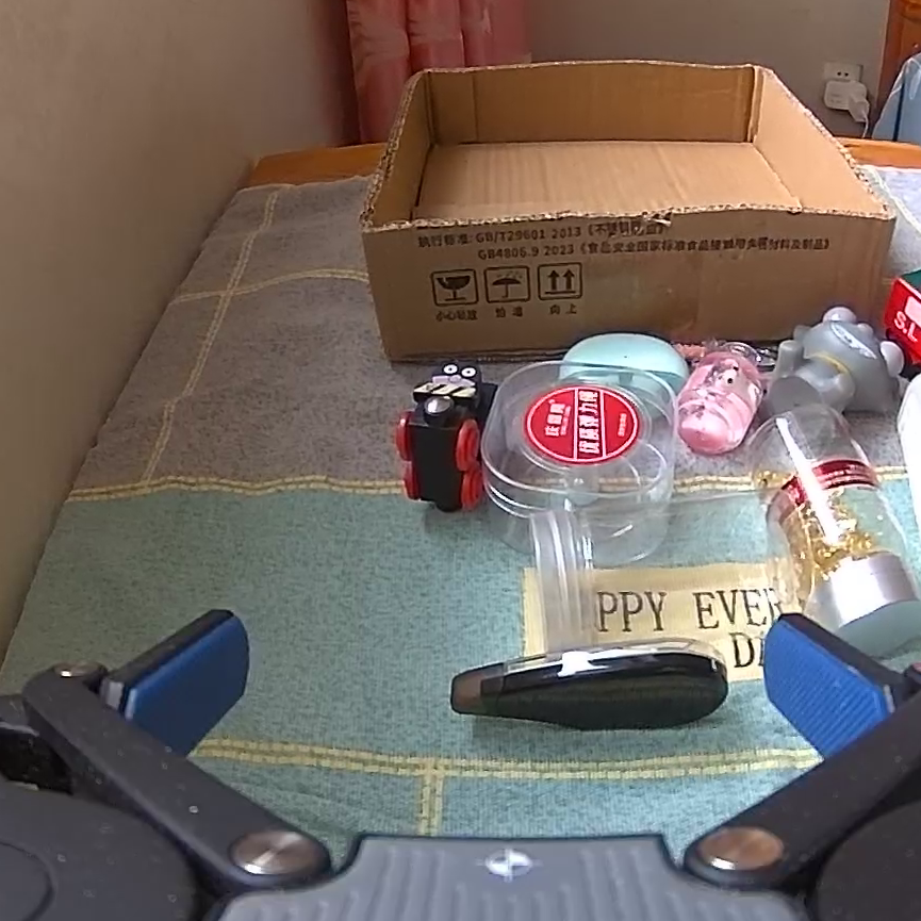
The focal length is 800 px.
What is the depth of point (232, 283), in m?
0.46
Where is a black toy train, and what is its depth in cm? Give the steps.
Location: (441, 438)
Endpoints: (434, 508), (452, 363)
Size in the image = sqrt((452 - 434)^2 + (508 - 363)^2) = 146 px
True size ≈ 5.8 cm
Depth = focal length * true size / size in the image = 800 * 5.8 / 146 = 31.8 cm
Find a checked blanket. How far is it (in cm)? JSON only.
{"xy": [262, 524], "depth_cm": 32.5}
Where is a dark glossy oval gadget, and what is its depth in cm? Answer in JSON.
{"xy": [591, 686], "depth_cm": 23.0}
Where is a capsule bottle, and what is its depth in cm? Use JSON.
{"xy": [848, 536], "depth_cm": 25.6}
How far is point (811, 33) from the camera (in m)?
1.37
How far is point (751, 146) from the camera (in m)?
0.55
